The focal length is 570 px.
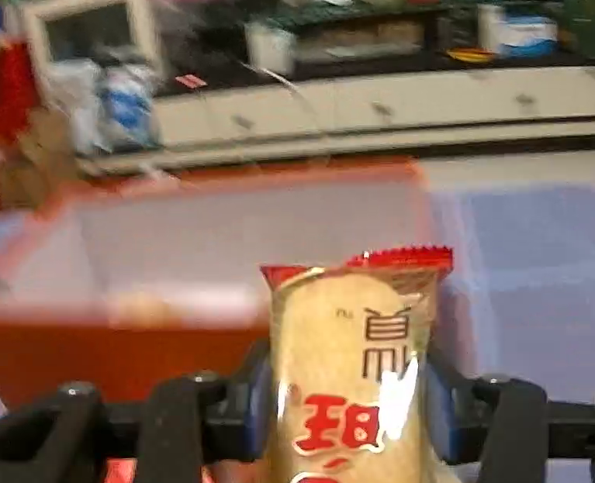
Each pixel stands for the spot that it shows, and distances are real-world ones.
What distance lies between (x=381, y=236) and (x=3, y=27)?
1882 millimetres

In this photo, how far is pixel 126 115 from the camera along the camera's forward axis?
1.760m

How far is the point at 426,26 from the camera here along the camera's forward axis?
62.54 inches

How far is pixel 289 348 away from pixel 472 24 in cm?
165.1

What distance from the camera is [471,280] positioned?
443mm

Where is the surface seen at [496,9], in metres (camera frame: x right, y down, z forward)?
(0.550, -0.646, 1.455)

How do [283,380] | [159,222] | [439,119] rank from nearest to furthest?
[283,380] → [159,222] → [439,119]

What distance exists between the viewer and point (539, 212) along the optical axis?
515mm

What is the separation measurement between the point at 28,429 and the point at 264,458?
0.056m

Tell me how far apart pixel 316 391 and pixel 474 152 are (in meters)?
1.620

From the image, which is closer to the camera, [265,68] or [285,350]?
[285,350]

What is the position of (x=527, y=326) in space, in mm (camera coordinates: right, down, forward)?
(161, 62, 382)

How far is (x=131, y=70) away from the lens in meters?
1.754

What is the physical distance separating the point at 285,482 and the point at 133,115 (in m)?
1.774

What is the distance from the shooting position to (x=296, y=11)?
160.7cm

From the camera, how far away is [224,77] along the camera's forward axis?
1708mm

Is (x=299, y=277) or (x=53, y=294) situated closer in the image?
(x=299, y=277)

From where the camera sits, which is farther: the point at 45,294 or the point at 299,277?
the point at 45,294

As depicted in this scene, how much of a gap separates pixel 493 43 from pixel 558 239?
3.941 feet

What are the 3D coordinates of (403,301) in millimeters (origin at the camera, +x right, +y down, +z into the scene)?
(25, 14, 133)

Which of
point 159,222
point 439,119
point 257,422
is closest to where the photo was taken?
point 257,422

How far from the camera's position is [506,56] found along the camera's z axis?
58.35 inches

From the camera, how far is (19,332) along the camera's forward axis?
30.9 centimetres
